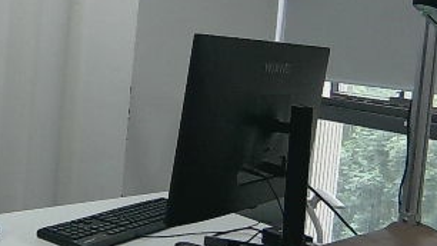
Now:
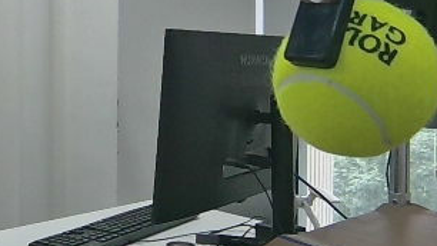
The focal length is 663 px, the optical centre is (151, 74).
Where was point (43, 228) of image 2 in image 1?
[52, 214]
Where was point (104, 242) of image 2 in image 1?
[113, 235]
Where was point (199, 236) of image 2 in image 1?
[207, 238]
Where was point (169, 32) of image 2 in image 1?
[198, 36]
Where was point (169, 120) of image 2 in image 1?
[190, 126]
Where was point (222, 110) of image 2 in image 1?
[242, 117]
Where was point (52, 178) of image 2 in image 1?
[59, 157]
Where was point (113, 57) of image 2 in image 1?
[130, 44]
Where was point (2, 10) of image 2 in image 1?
out of view
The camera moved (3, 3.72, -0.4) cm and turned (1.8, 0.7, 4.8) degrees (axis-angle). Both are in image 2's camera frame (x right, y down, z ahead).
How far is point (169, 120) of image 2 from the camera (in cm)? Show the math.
In image 1: (190, 126)
Lens distortion: small
Corrected for the turn = (190, 126) rotated by (-1.8, -0.7, -4.8) degrees = (187, 144)
Parallax in y = 144 - 120 = 24 px
Pixels from centre = 144 - 74 = 70 px
Depth = (focal length × move down - pixels from centre × move ahead) / parallax = (663 × 3.72 - 70 × (-0.4)) / 24 = (2466.36 - (-28)) / 24 = 2494.36 / 24 = 103.9 cm
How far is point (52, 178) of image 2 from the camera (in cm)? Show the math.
In image 1: (59, 157)
Lens distortion: small
Corrected for the turn = (59, 157) rotated by (-1.8, -0.7, -4.8) degrees = (58, 186)
Parallax in y = 186 - 178 = 8 px, too small to triangulate
Depth ≈ 272.2 cm
